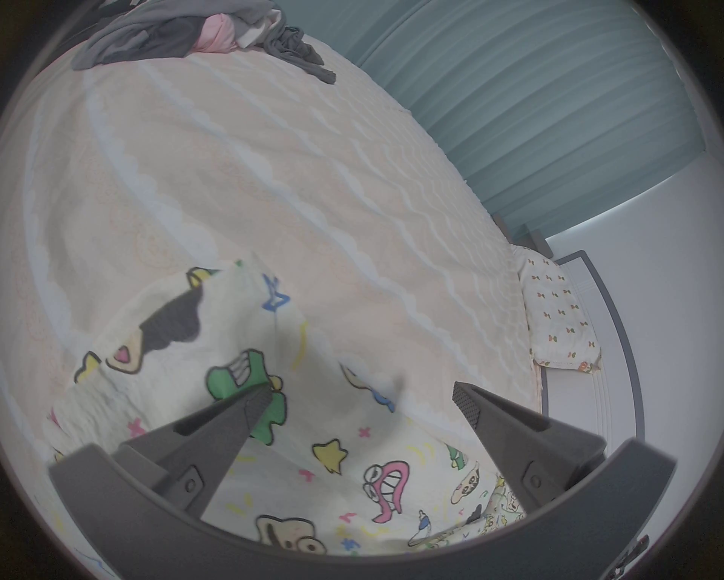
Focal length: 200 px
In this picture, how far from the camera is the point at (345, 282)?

around 136 mm

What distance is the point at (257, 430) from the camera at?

around 73 mm

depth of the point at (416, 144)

around 457 mm

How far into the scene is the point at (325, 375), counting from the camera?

around 105 mm

